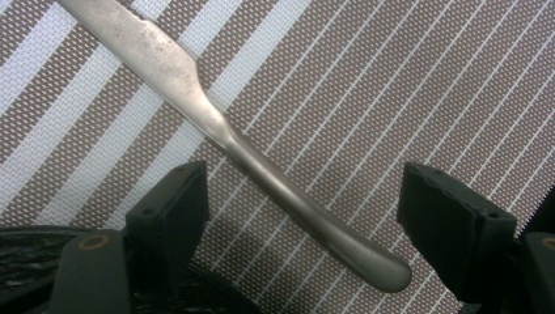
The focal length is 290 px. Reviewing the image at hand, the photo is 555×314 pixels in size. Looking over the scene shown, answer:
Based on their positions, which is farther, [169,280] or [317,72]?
[317,72]

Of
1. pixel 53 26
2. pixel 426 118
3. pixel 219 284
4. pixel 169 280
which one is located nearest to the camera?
pixel 169 280

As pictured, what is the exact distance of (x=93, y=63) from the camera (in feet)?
0.382

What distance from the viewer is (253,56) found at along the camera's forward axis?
12.4 cm

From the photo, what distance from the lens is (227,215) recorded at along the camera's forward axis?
0.127 metres

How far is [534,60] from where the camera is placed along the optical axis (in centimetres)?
14.2

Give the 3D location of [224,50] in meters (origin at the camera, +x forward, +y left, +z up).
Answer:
(0.123, 0.023, 0.046)

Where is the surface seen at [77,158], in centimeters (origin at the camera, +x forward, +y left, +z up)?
(11.8, 8.3, -0.1)

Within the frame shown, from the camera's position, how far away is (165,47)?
0.117m

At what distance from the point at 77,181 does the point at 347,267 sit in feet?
0.408

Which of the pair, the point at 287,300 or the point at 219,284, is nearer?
the point at 219,284

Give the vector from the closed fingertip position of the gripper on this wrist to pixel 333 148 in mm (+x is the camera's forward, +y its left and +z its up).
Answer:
(19, -17, 10)

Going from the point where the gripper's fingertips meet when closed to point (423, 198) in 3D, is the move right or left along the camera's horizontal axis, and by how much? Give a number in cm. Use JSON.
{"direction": "right", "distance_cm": 3.4}

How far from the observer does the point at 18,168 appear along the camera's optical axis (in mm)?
115

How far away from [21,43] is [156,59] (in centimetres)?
5.3

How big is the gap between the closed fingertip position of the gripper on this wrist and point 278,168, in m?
0.018

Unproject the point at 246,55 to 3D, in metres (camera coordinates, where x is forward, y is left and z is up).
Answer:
(0.124, 0.013, 0.044)

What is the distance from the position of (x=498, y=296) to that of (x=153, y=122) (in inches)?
4.99

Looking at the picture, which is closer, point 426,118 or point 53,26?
point 53,26

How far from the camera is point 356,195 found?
13.5 centimetres

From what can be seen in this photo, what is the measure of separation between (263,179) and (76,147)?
7.9 cm

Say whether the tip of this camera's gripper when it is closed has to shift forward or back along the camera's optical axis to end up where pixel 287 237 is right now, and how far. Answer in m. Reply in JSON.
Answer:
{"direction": "forward", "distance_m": 0.018}

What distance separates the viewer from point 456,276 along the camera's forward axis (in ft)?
0.231

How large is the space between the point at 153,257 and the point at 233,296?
0.057 metres

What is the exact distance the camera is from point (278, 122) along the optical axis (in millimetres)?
127

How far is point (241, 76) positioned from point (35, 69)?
82 mm

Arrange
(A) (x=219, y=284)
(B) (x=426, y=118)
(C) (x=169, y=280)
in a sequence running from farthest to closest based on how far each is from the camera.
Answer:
(B) (x=426, y=118), (A) (x=219, y=284), (C) (x=169, y=280)
